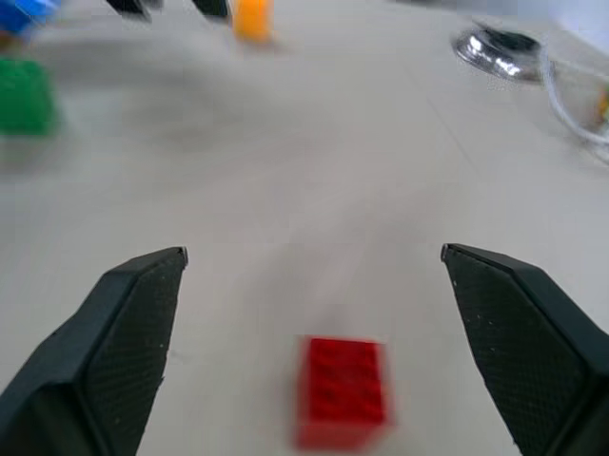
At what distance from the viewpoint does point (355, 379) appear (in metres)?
0.14

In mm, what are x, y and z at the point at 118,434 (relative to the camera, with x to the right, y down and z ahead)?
(-30, 35, 62)

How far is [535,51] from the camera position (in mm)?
496

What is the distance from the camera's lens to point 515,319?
0.232 feet

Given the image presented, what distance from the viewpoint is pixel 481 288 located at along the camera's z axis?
84 millimetres

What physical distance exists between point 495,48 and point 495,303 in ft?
1.77

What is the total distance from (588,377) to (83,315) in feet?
0.27

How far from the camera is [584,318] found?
0.06m

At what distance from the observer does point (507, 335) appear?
0.239 feet

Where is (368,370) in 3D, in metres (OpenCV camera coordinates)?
(0.027, 0.057, 0.147)

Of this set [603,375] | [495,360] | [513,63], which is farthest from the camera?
[513,63]

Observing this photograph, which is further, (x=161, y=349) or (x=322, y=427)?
(x=322, y=427)

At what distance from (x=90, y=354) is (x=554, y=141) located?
451 millimetres

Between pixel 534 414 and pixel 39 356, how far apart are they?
0.08m

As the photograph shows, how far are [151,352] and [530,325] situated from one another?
0.07 meters

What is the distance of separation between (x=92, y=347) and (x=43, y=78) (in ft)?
0.91

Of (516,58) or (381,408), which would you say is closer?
(381,408)

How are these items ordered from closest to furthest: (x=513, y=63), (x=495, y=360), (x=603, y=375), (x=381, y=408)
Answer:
(x=603, y=375) < (x=495, y=360) < (x=381, y=408) < (x=513, y=63)

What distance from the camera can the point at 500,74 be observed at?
49.0 centimetres

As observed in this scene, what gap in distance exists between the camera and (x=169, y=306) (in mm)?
90

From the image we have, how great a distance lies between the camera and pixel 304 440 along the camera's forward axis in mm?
147

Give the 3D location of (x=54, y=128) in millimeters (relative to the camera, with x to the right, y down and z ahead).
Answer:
(-196, -79, 297)

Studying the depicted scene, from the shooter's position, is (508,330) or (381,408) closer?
(508,330)
